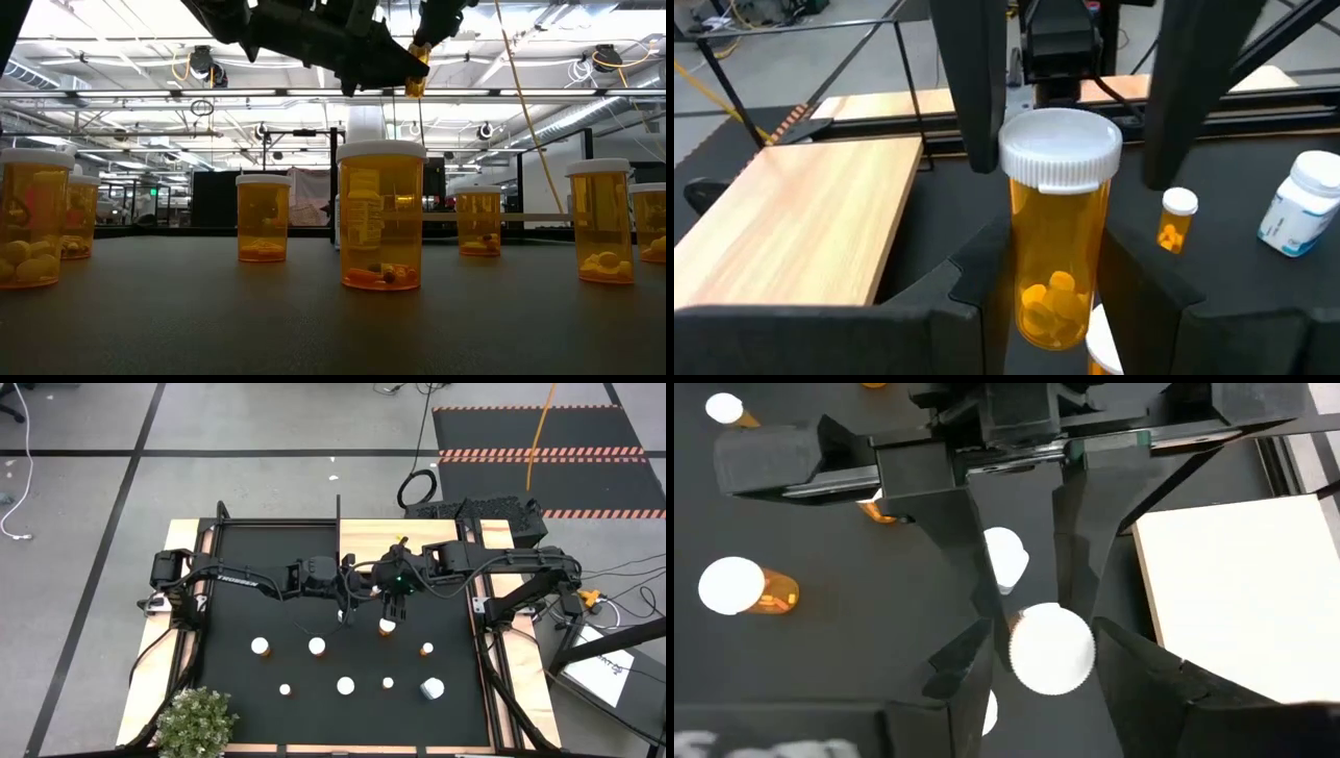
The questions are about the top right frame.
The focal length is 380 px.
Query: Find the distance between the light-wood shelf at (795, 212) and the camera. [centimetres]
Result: ~35.2 cm
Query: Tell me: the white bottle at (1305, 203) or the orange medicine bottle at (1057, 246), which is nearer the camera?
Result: the orange medicine bottle
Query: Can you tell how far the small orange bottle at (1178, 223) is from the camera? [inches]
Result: ~12.2 in
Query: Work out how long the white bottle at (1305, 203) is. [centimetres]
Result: ~9.1 cm
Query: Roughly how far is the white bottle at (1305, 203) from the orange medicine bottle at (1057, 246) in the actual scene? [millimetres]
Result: ~302 mm
